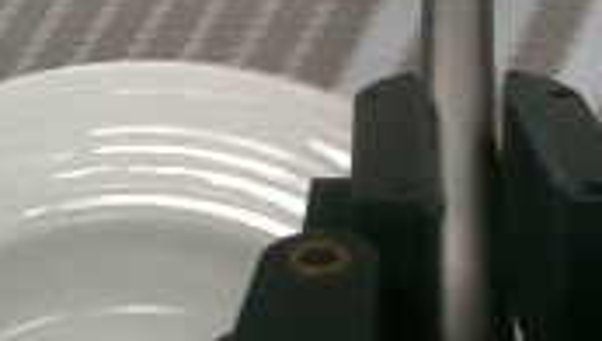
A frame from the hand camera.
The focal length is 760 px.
Say the depth of the white plate located at (x=5, y=287). Measure in centimetres. A rough figure will do. Answer in JSON. Answer: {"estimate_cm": 16}
which one is more distant the surface at (x=182, y=231) or the surface at (x=346, y=276)
Answer in JSON. Answer: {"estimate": "surface at (x=182, y=231)"}
distance the white plate located at (x=5, y=287) and the surface at (x=589, y=46)
Measure in centimetres. A rough figure will do. Answer in JSON. Answer: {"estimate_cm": 14}
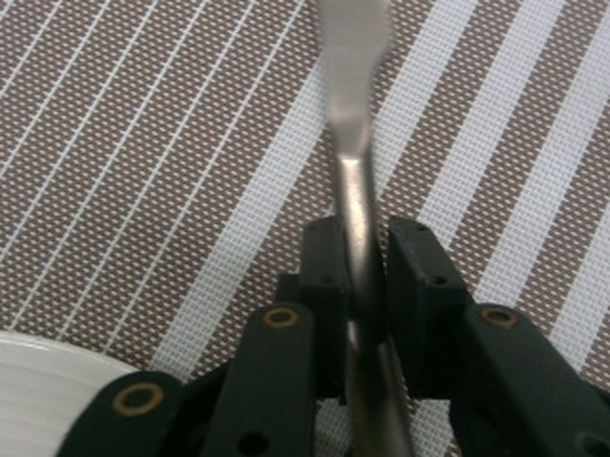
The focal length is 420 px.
Say the depth of the striped placemat located at (x=113, y=143). Measure in centimetres. A rough figure will do. Answer in JSON. Answer: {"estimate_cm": 12}
which one is more distant the surface at (x=557, y=353) or the surface at (x=56, y=77)
Answer in JSON. Answer: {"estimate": "surface at (x=56, y=77)"}
distance the metal utensil handle located at (x=355, y=122) and the striped placemat located at (x=113, y=143)
Measure in centimetres. A rough figure will do. Answer in JSON. Answer: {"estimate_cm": 7}
